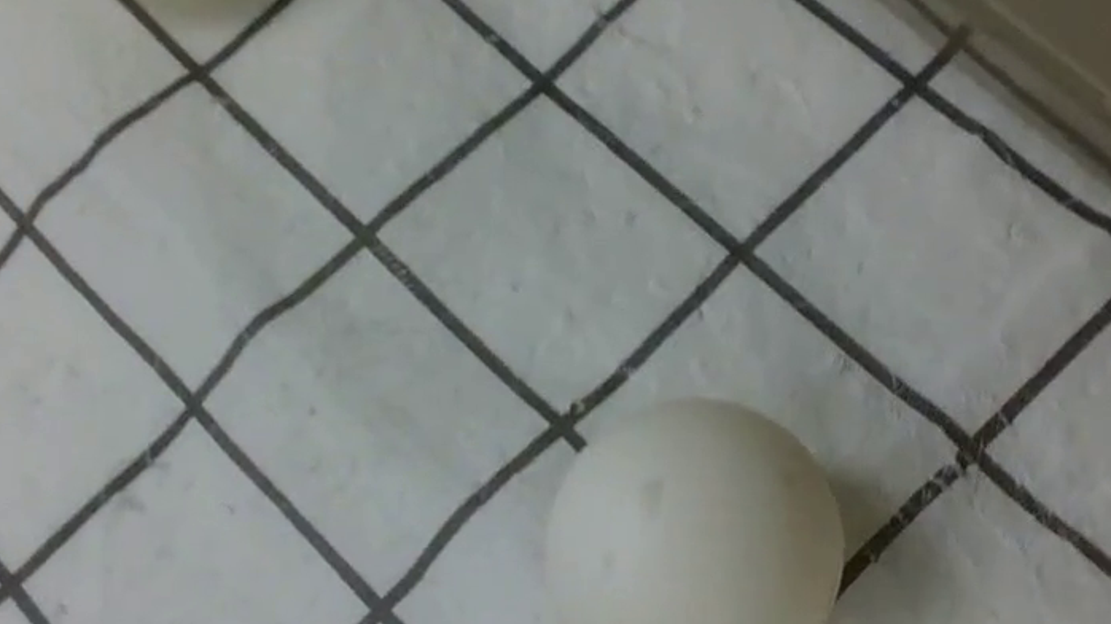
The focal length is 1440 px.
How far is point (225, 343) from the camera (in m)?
0.236
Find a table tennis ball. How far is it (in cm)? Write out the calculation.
Position in the image: (694, 557)
Edges: (561, 618), (829, 485)
Span in pixels = √((829 − 561)² + (618 − 485)²) = 299 px
Physical span ≈ 3.9 cm
Distance from the camera = focal length × physical span / span in pixels = 1440 × 3.9 / 299 = 18.8 cm
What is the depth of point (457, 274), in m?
0.233
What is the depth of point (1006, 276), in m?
0.219
